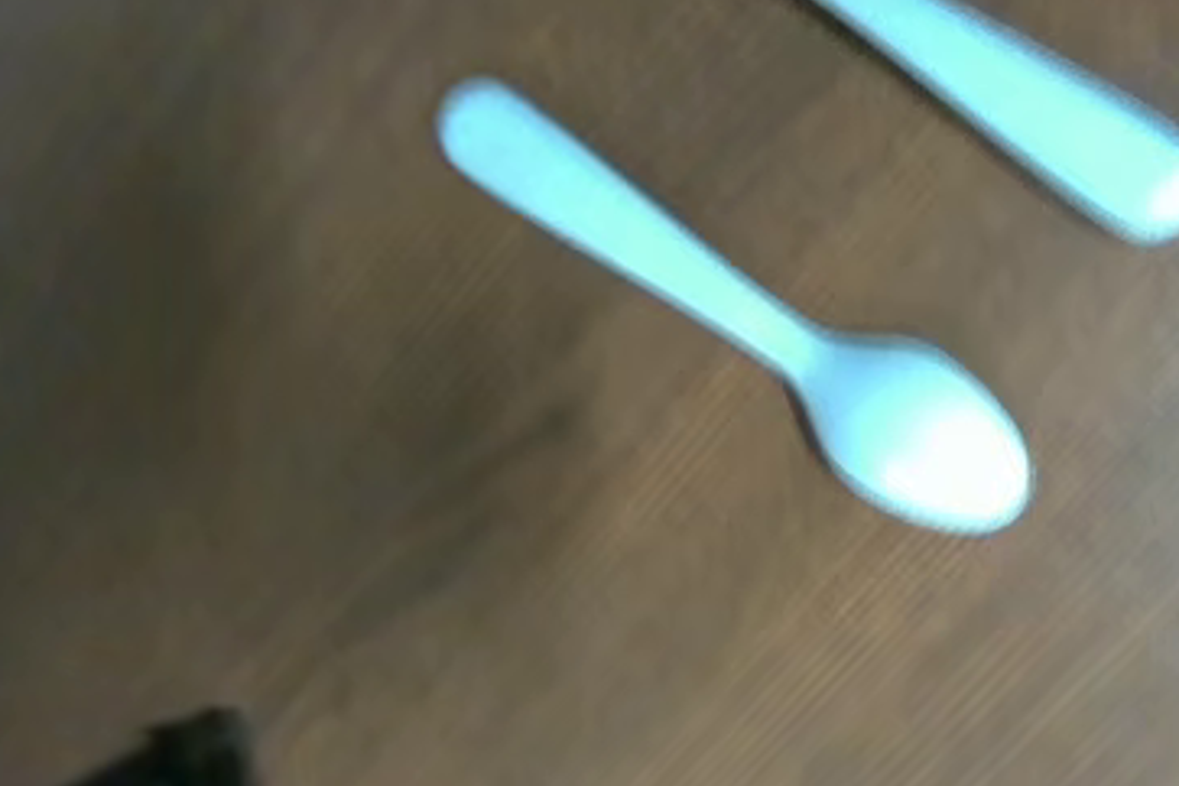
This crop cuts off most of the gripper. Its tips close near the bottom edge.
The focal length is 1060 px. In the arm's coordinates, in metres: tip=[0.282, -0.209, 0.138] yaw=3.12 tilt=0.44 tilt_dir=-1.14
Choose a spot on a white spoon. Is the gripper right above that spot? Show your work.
White spoon: pixel (914, 430)
Spot straight below the gripper: (853, 512)
Error right in the image ≈ 0.014 m
Error up in the image ≈ 0.019 m
Image right, in the arm's axes = (cos(yaw), sin(yaw)) = (cos(3.12), sin(3.12)) = (-1.000, 0.022)
Image up, in the arm's axes = (-sin(yaw), cos(yaw)) = (-0.022, -1.000)
Move = error right × image right + error up × image up = 0.014 × (-1.000, 0.022) + 0.019 × (-0.022, -1.000) = (-0.014, -0.019) m
Goal = tip + move = (0.282, -0.209) + (-0.014, -0.019) = (0.268, -0.228) m
Distance to move = √((-0.014)² + (-0.019)²) = 0.024 m
Lined up (within 0.02 m)? 0.024 ≥ 0.02, so no
